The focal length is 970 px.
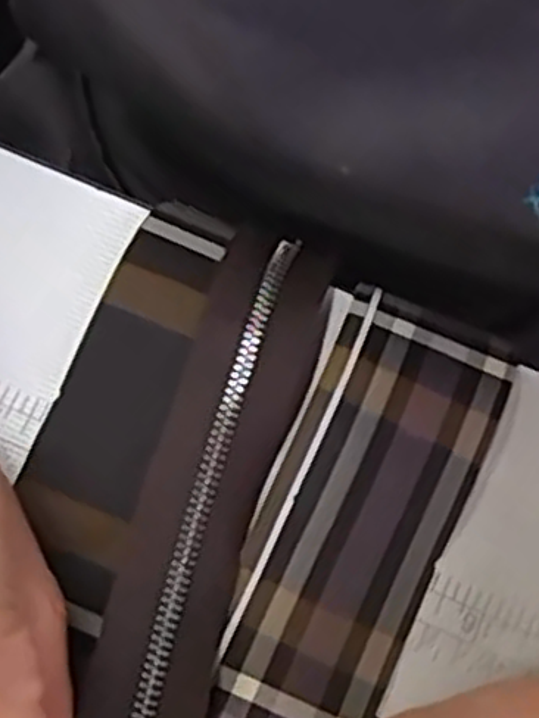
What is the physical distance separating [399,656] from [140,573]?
0.245 ft

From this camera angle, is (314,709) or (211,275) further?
(211,275)

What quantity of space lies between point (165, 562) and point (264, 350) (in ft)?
0.21

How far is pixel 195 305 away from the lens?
0.918 ft

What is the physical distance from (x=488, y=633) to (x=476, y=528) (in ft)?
0.10

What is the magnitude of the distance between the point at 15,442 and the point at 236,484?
0.213 ft

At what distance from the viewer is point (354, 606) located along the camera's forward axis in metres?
0.26

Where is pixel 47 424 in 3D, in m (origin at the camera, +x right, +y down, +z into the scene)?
(-0.062, 0.019, 0.275)

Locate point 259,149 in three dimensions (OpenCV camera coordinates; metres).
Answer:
(-0.003, -0.060, 0.287)

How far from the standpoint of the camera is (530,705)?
22.9 centimetres

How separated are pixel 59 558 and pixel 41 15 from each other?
167 mm

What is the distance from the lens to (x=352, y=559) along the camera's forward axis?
0.874 ft

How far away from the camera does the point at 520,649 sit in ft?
0.86

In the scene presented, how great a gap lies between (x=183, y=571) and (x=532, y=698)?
0.09 m

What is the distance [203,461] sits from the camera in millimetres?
263

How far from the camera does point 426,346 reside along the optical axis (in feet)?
0.92

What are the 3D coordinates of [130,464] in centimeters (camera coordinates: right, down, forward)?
(-3.8, 2.9, 26.4)

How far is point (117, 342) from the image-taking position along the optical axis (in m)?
0.28

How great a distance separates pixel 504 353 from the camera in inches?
11.27
